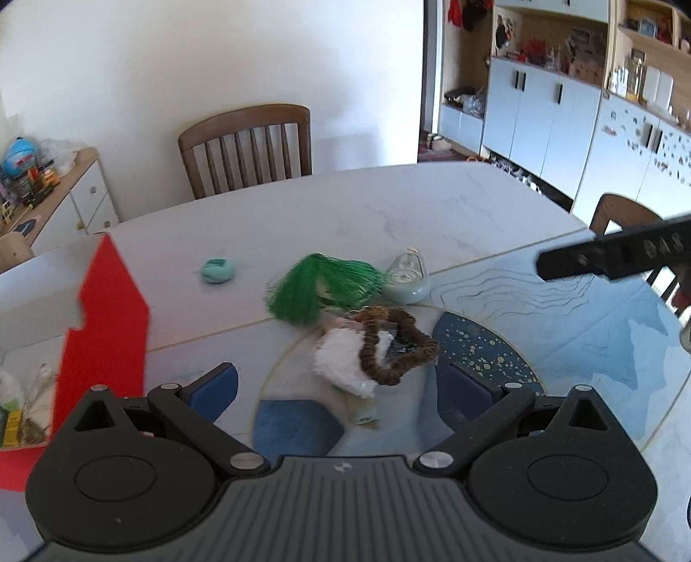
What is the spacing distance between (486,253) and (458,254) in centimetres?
4.0

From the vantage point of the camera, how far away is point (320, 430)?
22.9 centimetres

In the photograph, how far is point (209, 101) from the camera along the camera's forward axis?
918mm

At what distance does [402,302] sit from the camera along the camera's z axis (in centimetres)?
30.3

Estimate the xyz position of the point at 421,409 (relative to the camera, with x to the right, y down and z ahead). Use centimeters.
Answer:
(6.2, 9.5, 23.9)

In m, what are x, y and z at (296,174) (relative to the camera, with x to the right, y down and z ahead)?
(-0.169, -0.422, 1.147)

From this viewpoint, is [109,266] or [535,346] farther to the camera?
[535,346]

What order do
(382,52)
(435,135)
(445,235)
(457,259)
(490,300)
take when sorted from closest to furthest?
(490,300)
(457,259)
(445,235)
(382,52)
(435,135)

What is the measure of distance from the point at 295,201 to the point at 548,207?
43.7 cm

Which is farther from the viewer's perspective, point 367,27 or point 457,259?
point 367,27

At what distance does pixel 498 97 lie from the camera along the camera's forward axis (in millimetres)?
1969

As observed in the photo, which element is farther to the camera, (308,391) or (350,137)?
(350,137)

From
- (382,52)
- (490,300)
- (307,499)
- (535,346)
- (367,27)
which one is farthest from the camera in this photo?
(382,52)

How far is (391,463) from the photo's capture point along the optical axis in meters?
0.06

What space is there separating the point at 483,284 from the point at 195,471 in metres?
0.34

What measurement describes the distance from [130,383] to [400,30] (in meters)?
1.37

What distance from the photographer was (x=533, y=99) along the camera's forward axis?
5.502ft

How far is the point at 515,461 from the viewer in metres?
0.05

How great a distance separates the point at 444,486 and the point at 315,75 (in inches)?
49.17

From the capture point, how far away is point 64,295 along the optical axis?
0.858 feet

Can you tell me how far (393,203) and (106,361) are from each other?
41.9cm

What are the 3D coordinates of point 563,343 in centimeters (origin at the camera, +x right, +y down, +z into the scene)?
(22.7, 5.7, 27.2)

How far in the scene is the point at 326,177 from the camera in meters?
0.54
